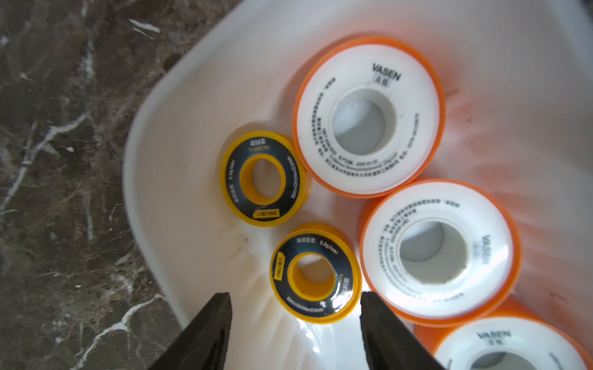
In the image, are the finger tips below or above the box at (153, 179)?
The finger tips appear below the box at (153, 179) in the image.
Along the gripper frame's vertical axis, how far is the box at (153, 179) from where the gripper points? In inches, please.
The gripper should go 1.8 inches up.
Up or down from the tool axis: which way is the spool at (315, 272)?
Move the gripper down.
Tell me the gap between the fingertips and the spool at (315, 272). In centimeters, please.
Estimated at 5.0 centimeters.
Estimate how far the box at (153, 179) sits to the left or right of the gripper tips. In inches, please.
About 2.5 inches to the left.
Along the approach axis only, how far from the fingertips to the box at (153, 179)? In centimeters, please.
2.4 centimeters in the pointing direction.
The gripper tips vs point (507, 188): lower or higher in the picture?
The gripper tips are lower in the picture.
